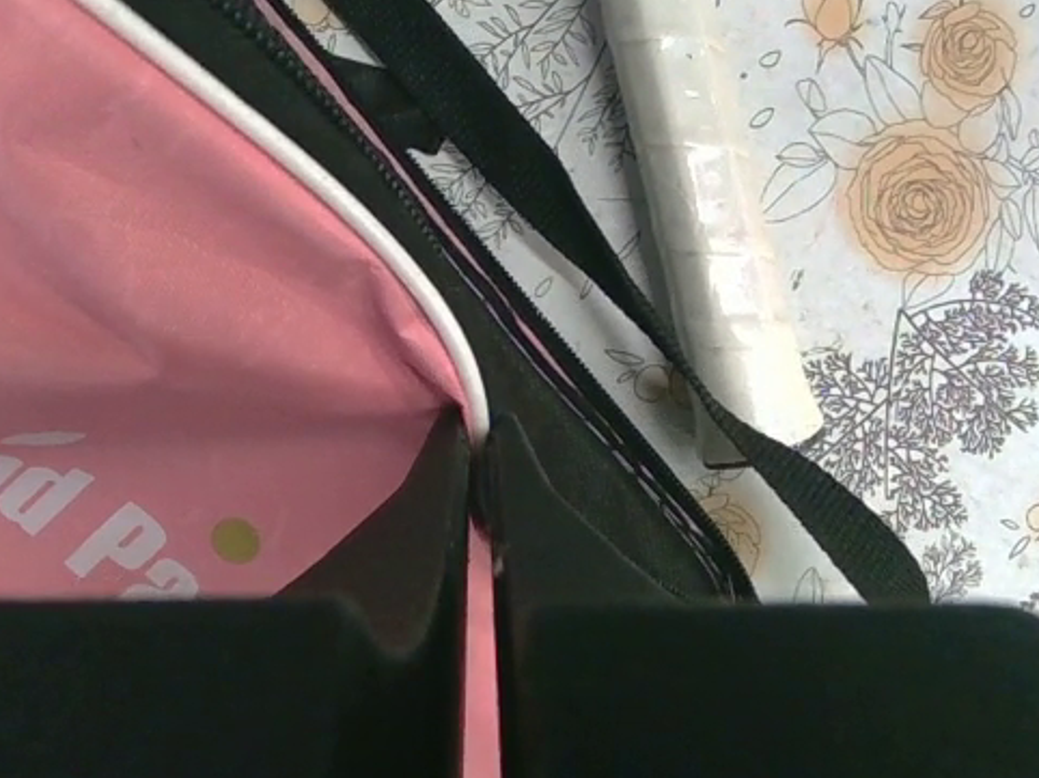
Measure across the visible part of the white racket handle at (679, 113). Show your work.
Actual size ≈ 2.5 cm
Edge pixels: (631, 126), (735, 100)
Size in pixels = √((735 − 631)² + (126 − 100)²) = 107 px
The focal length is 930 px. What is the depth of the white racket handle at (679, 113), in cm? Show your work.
Distance = focal length × actual size ÷ size in pixels = 930 × 2.5 ÷ 107 = 21.7 cm
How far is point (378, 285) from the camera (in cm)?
14.1
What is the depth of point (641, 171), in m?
0.228
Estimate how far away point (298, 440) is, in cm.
15.7
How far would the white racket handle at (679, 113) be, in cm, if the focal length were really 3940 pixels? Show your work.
Distance = focal length × actual size ÷ size in pixels = 3940 × 2.5 ÷ 107 = 92.1 cm
